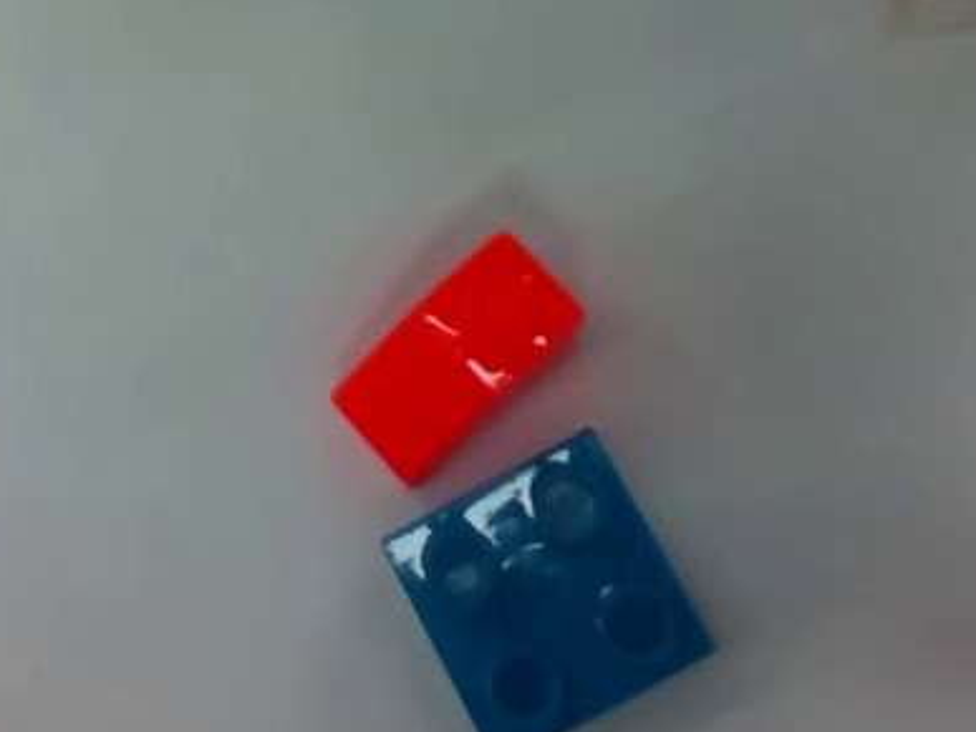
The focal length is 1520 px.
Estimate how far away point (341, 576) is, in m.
0.199
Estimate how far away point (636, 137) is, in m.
0.210
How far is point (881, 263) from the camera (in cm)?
20.3
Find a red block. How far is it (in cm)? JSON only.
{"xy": [495, 321], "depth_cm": 19.1}
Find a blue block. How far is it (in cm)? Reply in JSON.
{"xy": [558, 612], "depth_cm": 18.8}
